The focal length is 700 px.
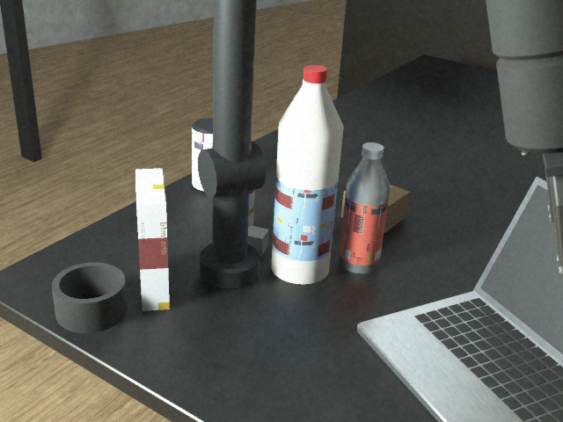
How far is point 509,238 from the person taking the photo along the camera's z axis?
97.5cm

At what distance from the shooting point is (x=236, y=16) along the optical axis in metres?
0.826

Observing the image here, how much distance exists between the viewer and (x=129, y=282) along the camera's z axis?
3.288ft

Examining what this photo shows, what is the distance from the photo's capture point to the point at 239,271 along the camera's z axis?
98.6 centimetres

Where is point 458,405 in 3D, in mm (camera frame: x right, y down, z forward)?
(203, 224, 805)

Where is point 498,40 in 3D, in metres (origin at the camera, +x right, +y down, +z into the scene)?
(0.124, -0.098, 0.403)

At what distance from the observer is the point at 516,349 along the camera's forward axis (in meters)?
0.898

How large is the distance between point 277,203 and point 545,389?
16.44 inches

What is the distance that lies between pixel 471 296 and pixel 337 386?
0.272 metres

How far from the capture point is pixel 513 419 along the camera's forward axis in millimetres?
791

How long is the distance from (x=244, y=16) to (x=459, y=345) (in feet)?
1.616

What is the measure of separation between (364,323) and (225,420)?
0.801 ft

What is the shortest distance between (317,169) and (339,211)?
29.9cm

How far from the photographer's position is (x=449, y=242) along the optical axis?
115.0 centimetres

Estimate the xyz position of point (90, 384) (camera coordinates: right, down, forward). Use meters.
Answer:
(-0.461, 0.419, 1.671)

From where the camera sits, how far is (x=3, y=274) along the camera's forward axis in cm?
100.2

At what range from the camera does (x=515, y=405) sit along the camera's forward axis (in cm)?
80.9
